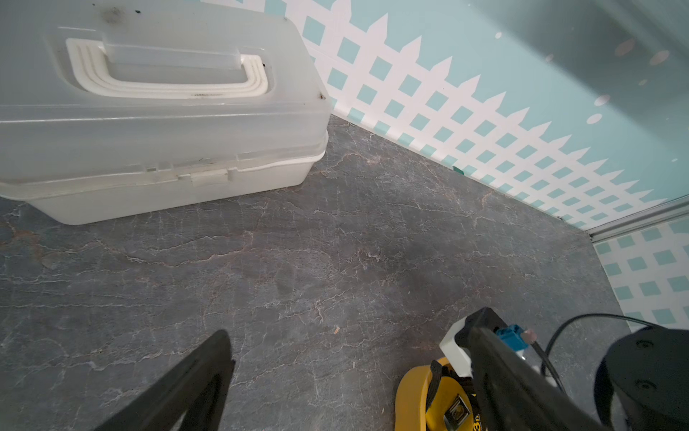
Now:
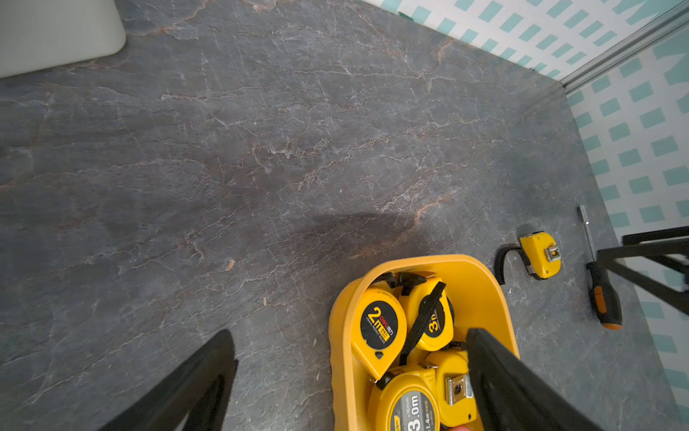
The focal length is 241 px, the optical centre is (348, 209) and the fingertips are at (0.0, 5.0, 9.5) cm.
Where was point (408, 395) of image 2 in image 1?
out of view
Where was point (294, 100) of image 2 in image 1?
[384, 222]
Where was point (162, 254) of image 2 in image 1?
[301, 311]
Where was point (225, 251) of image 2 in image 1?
[335, 320]
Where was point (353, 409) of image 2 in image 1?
out of view
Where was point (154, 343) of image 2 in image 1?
[288, 374]
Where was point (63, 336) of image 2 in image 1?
[247, 351]
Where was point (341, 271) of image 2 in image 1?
[405, 356]
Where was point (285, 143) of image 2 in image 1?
[377, 251]
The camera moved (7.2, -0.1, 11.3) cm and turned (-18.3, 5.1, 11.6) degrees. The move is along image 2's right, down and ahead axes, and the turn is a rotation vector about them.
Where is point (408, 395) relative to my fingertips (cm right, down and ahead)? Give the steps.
In image 1: out of view, so can't triangulate
Depth ≈ 18.7 cm
Right of the camera ≈ 4.7 cm
Down from the camera ≈ 13.6 cm
From the fingertips = (right, down, depth) − fingertips = (4.7, 13.6, 18.7) − (0.0, 5.0, 9.5) = (4.7, 8.6, 9.2) cm
Between the fingers? no
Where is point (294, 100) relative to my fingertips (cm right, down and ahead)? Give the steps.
In image 1: (384, 222)
Lens distortion: small
Corrected for the turn = (384, 222) rotated by (18.3, -5.1, -11.6) degrees = (357, 139)
Parallax in x = 357 − 294 = 63 px
Pixels from centre = 357 − 348 = 9 px
Depth = (focal length × move right − pixels from centre × move ahead) ÷ parallax = (241 × 7.2 − 9 × 11.3) ÷ 63 = (1735.2 − 101.7) ÷ 63 = 1633.5 ÷ 63 = 25.9 cm
Right of the camera ≈ -5.8 cm
Down from the camera ≈ -11.0 cm
From the fingertips = (right, down, depth) − fingertips = (-5.8, -11.0, 25.9) − (0.0, 5.0, 9.5) = (-5.8, -16.0, 16.4) cm
Between the fingers? no
